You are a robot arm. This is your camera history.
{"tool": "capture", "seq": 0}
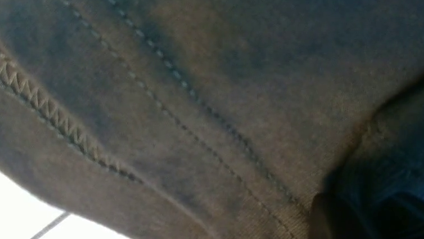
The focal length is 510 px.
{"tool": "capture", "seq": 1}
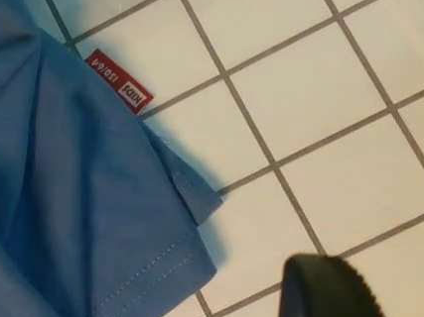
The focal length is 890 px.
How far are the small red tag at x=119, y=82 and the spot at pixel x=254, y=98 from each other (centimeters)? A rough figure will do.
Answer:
~5cm
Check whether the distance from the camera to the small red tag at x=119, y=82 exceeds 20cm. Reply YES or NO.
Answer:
YES
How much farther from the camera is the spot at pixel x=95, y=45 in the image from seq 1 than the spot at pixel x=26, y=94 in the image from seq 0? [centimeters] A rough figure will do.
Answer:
25cm
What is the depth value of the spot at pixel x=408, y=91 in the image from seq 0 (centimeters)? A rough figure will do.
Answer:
~11cm
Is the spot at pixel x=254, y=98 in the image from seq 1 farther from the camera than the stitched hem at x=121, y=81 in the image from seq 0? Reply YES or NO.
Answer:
YES
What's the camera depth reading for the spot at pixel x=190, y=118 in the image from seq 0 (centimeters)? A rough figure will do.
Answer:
~11cm
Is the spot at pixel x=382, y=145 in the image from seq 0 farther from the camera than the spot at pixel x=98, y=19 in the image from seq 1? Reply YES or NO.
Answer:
NO
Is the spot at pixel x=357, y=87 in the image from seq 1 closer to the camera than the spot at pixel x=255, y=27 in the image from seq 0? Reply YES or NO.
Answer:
NO
